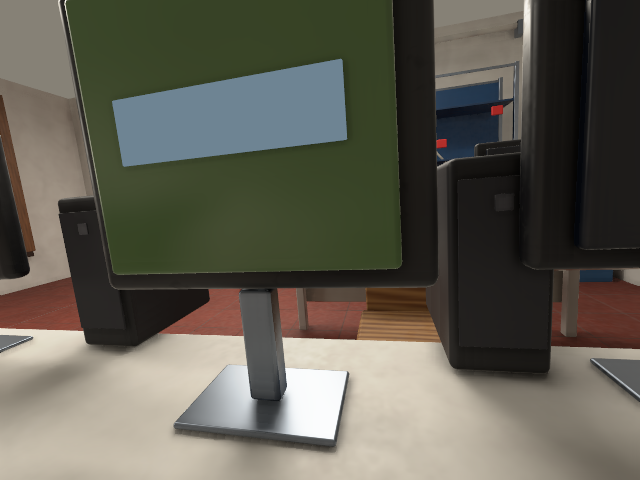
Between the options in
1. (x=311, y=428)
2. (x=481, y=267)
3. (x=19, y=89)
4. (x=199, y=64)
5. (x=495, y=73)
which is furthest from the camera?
(x=19, y=89)

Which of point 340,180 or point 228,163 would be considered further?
point 228,163

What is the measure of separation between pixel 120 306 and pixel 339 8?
828 millimetres

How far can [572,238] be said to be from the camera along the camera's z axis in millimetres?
452

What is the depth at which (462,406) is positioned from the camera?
489mm

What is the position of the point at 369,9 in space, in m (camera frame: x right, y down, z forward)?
(0.061, -0.283, 0.355)

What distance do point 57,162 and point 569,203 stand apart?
7.351 metres

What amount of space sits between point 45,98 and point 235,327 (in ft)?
19.562

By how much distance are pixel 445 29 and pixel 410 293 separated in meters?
4.407

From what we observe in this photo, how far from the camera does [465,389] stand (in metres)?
0.530

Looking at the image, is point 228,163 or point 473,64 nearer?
point 228,163

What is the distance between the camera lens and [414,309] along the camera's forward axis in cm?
148.1

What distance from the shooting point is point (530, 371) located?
0.552 m

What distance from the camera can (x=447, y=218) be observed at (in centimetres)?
55.1

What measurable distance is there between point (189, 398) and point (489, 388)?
567mm

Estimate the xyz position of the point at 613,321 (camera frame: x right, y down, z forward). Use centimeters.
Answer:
(226.6, 62.9, 223.2)

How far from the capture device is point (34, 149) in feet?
16.508

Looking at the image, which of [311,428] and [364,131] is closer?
[364,131]

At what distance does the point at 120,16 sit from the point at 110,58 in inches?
2.37

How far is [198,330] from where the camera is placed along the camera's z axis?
265.0 centimetres

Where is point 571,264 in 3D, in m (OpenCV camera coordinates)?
(0.400, 0.039, 0.459)

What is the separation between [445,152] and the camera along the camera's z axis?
3.922 m

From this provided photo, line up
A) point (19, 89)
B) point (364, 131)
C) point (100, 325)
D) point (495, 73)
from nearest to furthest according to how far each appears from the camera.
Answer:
point (364, 131), point (100, 325), point (495, 73), point (19, 89)
